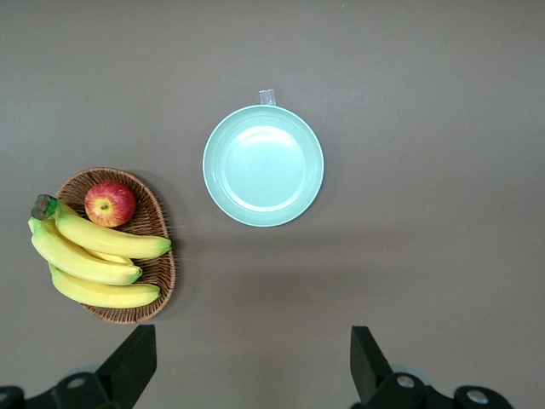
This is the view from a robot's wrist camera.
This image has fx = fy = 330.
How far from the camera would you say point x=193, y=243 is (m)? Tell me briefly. Seen from the camera, point x=193, y=243 lies at a depth of 0.589 metres.
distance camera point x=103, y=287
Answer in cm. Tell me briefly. Seen from the camera, point x=103, y=287 lies at a depth of 55.1 centimetres.
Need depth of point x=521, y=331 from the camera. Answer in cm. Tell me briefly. Seen from the camera, point x=521, y=331 lies at a depth of 56.7 centimetres.
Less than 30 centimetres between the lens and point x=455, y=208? no
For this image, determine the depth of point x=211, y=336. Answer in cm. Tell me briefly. In this image, the depth of point x=211, y=336 is roughly 61.0 centimetres.
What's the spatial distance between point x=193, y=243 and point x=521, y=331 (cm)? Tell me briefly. distance from point x=193, y=243 to point x=521, y=331 is roughly 59.2 centimetres
